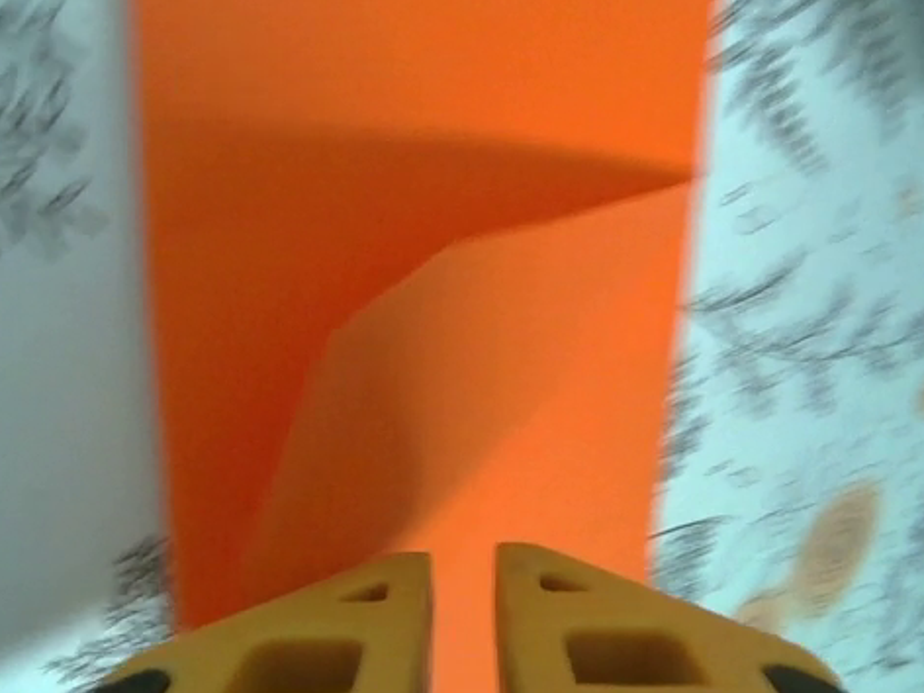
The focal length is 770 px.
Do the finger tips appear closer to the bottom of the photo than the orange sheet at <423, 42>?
yes
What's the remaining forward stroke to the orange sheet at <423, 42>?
3.7 centimeters
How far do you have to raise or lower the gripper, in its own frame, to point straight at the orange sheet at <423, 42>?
up 5.9 centimeters
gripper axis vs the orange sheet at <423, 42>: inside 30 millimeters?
no
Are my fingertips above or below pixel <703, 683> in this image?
above
